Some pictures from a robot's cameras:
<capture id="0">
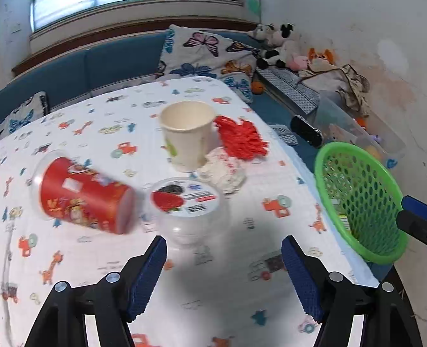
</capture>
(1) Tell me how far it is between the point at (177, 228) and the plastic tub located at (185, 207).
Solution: It's about 2.3 centimetres.
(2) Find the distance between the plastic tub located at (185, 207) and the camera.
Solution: Its depth is about 19.2 centimetres.
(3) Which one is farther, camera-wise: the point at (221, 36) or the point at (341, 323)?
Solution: The point at (221, 36) is more distant.
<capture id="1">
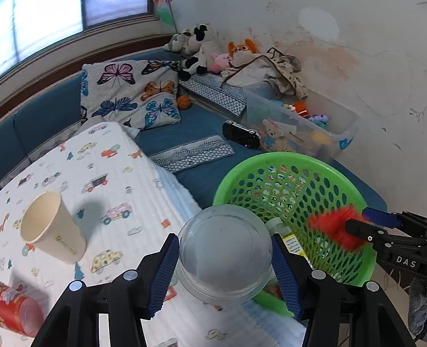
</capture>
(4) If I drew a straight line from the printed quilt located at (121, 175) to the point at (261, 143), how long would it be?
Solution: About 62.3 centimetres apart.
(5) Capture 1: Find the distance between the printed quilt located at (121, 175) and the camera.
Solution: The printed quilt located at (121, 175) sits about 31.3 centimetres away.
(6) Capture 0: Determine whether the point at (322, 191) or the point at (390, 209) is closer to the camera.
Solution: Looks like the point at (322, 191).
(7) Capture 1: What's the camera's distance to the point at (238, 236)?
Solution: It's 12.7 centimetres away.
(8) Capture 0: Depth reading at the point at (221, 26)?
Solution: That's 122.9 centimetres.
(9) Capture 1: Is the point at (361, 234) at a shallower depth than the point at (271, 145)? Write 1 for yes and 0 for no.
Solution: 1
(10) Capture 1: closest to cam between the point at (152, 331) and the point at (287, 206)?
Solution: Going with the point at (152, 331).
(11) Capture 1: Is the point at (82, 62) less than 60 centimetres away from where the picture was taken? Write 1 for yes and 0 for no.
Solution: 0
